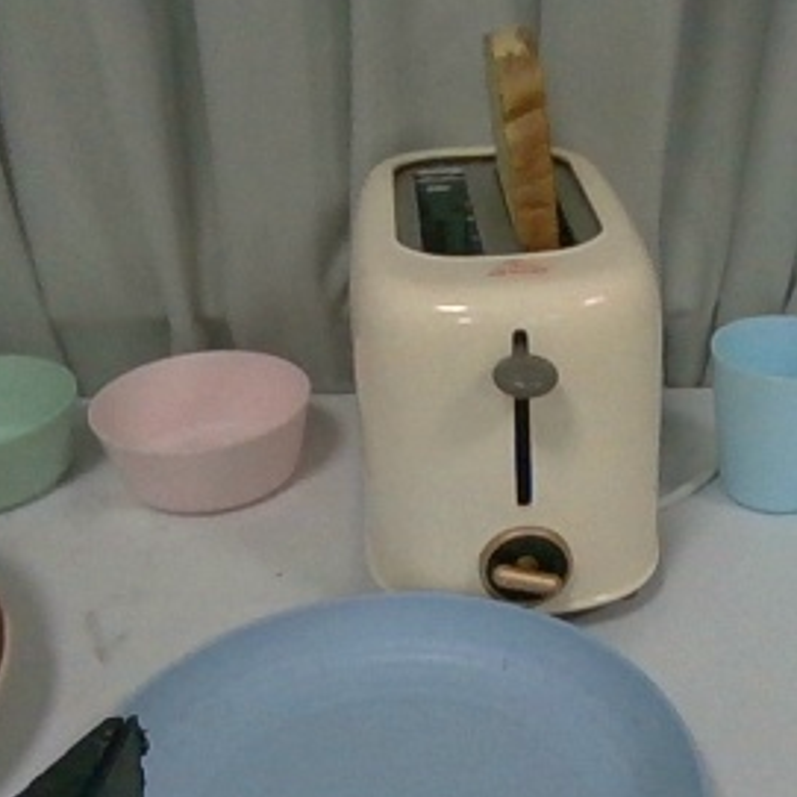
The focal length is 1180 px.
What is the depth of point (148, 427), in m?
0.662
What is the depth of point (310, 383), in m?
0.656
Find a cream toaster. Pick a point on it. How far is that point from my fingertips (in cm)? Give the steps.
Where the fingertips would meet: at (572, 724), depth ≈ 10.0 cm
Cream toaster: at (510, 360), depth ≈ 44.5 cm
Forward = object depth - fingertip depth = 44.5 - 10.0 = 34.5 cm
Right of the fingertips ≈ 0.3 cm
Down from the fingertips ≈ -6.1 cm
Straight-line distance = √(forward² + right² + down²) = √(34.5² + 0.3² + (-6.1)²) = 35.0 cm
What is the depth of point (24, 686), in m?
0.503
